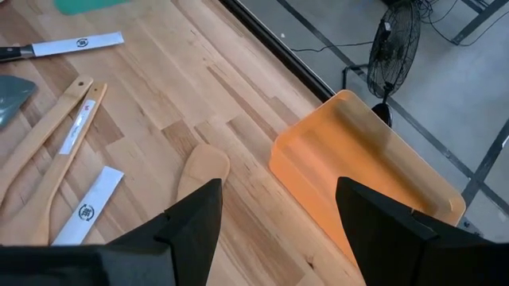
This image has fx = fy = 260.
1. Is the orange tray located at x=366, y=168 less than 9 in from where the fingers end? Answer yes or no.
no
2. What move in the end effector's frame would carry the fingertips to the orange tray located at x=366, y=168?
6.8 in to the right, then 5.6 in down, then 12.1 in forward
